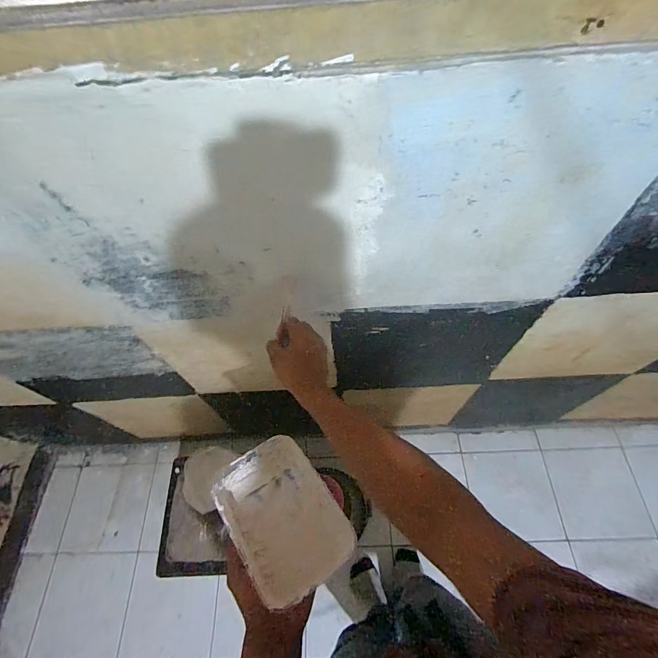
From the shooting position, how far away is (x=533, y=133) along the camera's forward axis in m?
0.39

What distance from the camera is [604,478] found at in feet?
4.45

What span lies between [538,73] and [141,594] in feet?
5.21

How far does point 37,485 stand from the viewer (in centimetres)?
130.7

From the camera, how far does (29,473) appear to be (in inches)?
50.87

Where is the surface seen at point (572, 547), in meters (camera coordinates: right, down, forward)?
(0.820, 0.735, 1.231)

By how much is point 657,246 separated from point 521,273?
19.1 cm

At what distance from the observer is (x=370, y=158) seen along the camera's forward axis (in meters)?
0.40

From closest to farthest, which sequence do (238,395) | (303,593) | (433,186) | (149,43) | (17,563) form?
1. (149,43)
2. (303,593)
3. (433,186)
4. (238,395)
5. (17,563)

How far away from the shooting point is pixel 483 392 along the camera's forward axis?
138.8cm

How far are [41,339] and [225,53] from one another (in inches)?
26.30

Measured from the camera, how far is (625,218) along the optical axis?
1.622 ft

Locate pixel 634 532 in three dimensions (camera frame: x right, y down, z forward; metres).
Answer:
(1.058, 0.706, 1.270)

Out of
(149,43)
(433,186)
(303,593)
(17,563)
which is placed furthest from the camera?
(17,563)

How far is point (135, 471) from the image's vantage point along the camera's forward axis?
4.554 feet

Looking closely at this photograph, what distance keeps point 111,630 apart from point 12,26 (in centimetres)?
150.0

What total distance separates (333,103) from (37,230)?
412 millimetres

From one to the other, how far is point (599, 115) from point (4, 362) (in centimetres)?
115.3

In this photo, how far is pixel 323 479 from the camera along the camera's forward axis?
458 mm

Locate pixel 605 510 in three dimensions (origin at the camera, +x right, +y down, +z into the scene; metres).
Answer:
(0.990, 0.650, 1.310)

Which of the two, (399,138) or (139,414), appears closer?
(399,138)

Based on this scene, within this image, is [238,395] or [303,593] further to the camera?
[238,395]
